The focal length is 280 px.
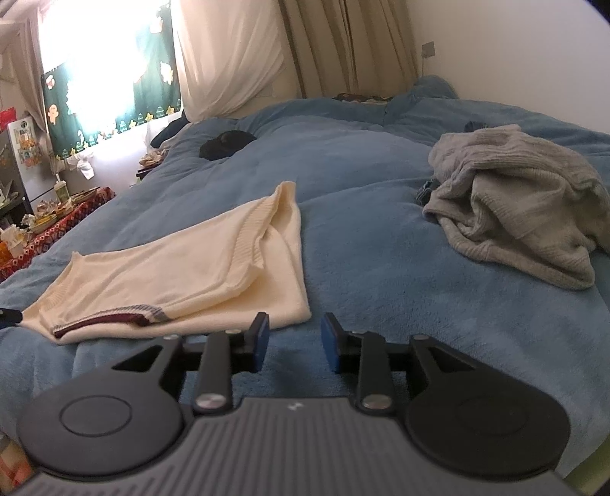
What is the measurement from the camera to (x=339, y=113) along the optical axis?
1392 mm

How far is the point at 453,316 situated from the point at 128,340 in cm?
20.4

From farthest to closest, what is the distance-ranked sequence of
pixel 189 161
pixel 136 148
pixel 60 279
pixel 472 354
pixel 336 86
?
pixel 136 148 → pixel 336 86 → pixel 189 161 → pixel 60 279 → pixel 472 354

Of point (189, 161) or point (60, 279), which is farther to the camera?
point (189, 161)

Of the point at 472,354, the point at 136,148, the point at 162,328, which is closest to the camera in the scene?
the point at 472,354

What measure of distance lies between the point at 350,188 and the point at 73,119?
2972mm

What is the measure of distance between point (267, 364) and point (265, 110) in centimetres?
162.3

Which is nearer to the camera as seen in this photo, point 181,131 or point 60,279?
point 60,279

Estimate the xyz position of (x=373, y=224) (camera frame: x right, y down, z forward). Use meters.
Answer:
(0.061, -0.023, 0.223)

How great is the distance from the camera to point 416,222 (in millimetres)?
206

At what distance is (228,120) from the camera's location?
156.5cm

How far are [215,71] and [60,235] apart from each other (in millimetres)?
1452

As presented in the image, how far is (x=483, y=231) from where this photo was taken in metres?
0.163

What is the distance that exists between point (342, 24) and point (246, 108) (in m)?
0.877

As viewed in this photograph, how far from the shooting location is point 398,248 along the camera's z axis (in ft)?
0.624

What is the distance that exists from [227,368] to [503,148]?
0.228 m

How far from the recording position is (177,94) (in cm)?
179.2

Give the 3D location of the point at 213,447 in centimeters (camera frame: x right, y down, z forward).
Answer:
(-1.6, 3.6, 4.2)

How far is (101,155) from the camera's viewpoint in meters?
2.125

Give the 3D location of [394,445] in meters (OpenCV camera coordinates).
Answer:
(0.018, 0.037, 0.043)

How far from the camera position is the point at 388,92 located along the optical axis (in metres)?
1.608

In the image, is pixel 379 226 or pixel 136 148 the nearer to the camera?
pixel 379 226

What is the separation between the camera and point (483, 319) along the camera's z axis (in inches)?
4.87
